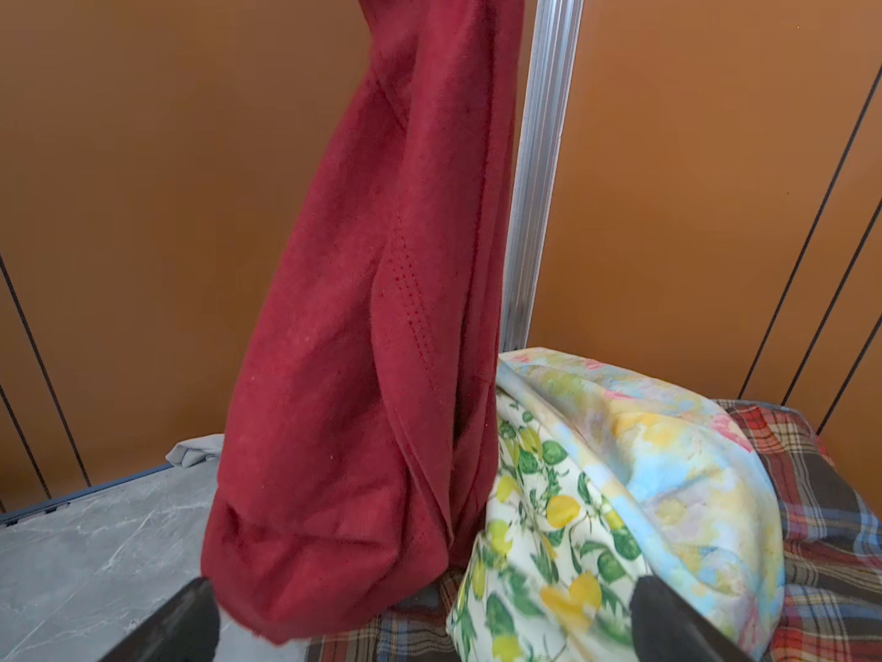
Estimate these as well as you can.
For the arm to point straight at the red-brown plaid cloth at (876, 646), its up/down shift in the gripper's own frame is 18.4 centimetres down.
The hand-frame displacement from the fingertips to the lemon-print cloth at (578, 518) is 8.5 centimetres right, 8.8 centimetres down and 10.4 centimetres forward.
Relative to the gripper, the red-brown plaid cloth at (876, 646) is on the right.
